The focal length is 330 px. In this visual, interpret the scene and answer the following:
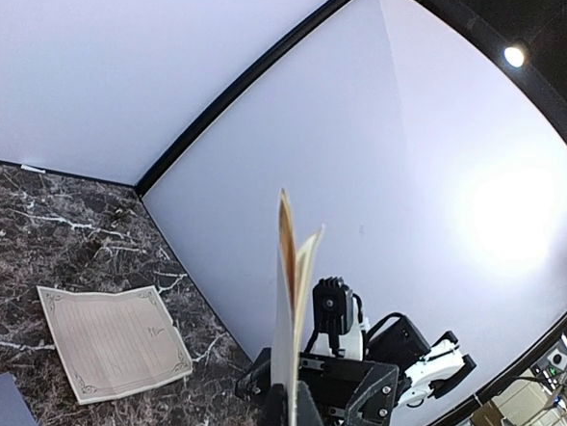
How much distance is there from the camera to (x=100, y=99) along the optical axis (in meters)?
0.595

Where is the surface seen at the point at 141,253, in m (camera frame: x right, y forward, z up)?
(-0.320, 0.698, -0.091)

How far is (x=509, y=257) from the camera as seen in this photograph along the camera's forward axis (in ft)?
2.069

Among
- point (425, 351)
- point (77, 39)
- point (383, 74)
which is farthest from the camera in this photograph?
point (383, 74)

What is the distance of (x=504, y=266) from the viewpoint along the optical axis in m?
0.633

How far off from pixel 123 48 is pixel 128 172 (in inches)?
15.32

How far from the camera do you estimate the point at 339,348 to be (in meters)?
0.301

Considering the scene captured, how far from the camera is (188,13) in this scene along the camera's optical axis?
0.572 m

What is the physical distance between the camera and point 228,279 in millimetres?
842

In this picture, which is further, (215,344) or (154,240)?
(154,240)

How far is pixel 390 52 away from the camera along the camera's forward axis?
0.756 m

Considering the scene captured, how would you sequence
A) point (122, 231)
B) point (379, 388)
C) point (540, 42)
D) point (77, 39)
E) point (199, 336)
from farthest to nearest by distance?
point (540, 42) → point (122, 231) → point (199, 336) → point (77, 39) → point (379, 388)

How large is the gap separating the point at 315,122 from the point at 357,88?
5.56 inches

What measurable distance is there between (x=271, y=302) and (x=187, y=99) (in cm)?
55.9

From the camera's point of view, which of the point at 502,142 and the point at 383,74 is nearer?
the point at 502,142

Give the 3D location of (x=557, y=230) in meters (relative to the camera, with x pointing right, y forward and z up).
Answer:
(0.647, 0.592, -0.038)

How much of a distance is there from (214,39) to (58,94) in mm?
368

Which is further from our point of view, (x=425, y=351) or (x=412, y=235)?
(x=412, y=235)

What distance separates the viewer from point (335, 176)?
0.779m

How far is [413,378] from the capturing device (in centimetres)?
40.6

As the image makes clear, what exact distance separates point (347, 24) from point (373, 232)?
56.6 cm

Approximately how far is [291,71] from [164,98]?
0.342 metres

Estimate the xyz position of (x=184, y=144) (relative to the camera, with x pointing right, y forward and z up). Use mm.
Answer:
(-282, 902, 197)
